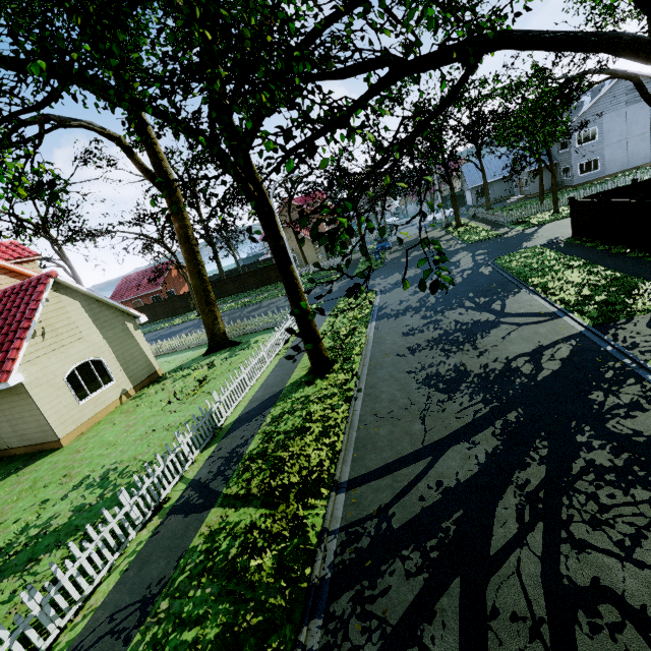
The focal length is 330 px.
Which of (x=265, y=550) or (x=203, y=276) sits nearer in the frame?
(x=265, y=550)

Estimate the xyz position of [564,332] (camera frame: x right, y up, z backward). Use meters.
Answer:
(7.28, -0.20, -9.94)

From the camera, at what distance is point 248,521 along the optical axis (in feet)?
22.2

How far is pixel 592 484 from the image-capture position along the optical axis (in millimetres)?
5336

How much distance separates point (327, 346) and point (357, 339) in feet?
4.69

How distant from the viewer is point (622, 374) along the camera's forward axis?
24.6ft

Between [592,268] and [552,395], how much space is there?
9.35 meters

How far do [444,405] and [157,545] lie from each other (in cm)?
727

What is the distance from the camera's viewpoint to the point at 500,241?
79.3ft

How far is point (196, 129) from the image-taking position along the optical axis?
7523 mm

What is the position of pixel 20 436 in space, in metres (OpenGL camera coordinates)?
(-12.47, -4.56, -13.33)

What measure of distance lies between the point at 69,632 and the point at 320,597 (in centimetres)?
453

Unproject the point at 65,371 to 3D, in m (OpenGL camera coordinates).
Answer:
(-10.92, -1.94, -13.67)

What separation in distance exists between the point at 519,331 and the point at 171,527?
37.2 feet

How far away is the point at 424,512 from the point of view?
581 cm

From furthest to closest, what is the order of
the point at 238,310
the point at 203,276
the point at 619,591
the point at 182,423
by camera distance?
the point at 238,310 → the point at 203,276 → the point at 182,423 → the point at 619,591

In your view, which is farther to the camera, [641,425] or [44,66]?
[641,425]

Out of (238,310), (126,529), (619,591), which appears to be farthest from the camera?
(238,310)

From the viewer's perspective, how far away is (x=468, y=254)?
23.5 m

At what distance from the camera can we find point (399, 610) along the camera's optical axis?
4.54m

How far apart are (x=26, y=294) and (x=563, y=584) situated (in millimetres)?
18557

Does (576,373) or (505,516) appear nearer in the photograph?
(505,516)

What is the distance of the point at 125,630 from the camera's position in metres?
5.37
